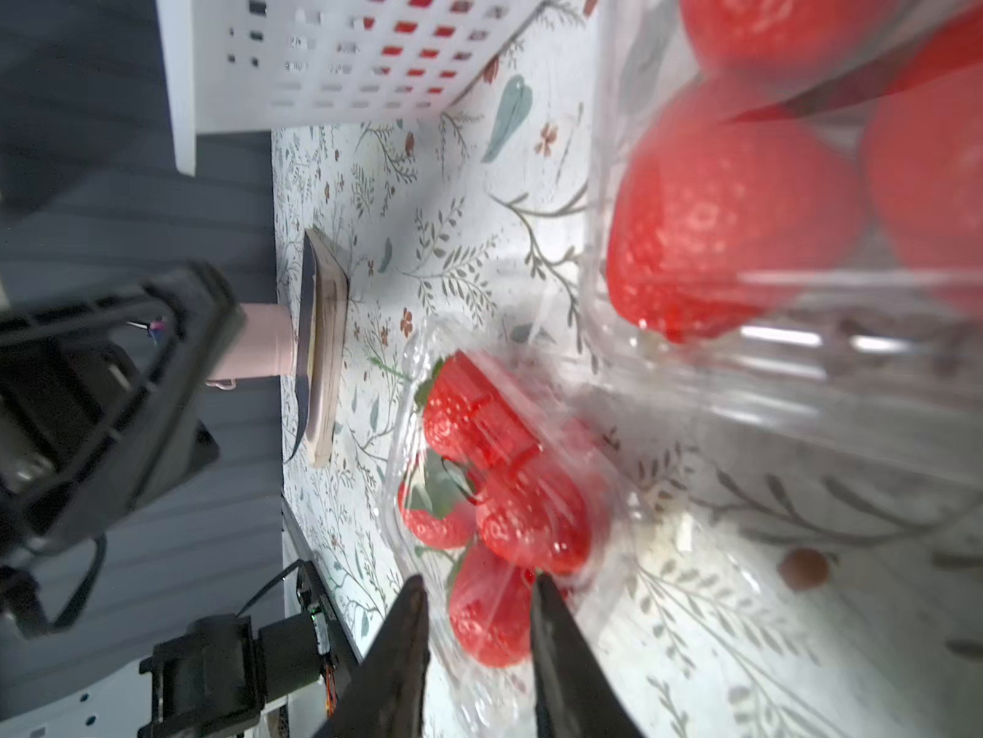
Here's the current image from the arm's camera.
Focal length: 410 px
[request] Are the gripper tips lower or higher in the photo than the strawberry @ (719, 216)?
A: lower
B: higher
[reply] A
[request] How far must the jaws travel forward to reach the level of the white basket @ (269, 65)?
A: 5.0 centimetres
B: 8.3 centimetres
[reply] B
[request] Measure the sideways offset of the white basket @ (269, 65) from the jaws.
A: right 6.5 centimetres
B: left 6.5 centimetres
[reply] B
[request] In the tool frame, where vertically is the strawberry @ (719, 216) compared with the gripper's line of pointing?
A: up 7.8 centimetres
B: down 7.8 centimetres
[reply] A
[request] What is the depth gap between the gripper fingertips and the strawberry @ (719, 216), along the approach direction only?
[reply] 0.8 centimetres
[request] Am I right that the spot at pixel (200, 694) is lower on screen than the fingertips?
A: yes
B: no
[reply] A
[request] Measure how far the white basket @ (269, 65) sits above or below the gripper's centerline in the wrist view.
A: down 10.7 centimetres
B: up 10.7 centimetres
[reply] B
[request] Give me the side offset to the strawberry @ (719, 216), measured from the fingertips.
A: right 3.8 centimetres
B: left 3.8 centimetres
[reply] A
